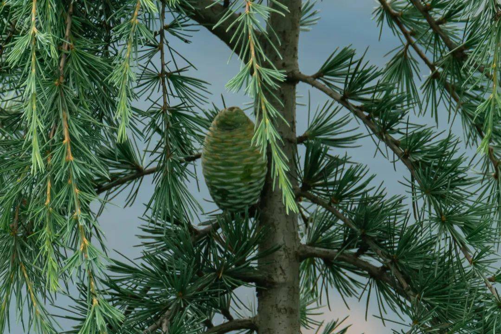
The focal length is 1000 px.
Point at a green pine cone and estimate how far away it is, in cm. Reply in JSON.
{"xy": [233, 161], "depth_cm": 87.4}
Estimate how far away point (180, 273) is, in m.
0.842
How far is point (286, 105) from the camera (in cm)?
96.8
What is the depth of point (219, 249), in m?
0.896
